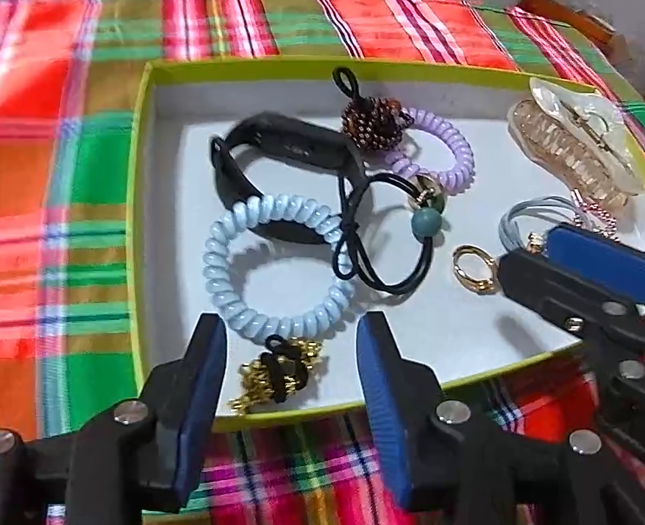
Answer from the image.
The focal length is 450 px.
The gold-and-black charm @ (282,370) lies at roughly 5.5 inches from the camera.
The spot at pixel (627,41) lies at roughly 40.0 inches from the camera.
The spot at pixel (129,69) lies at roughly 8.3 inches from the camera.
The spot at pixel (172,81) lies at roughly 7.2 inches from the camera.
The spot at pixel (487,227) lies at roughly 8.0 inches from the camera.
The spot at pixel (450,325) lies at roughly 6.8 inches from the camera.
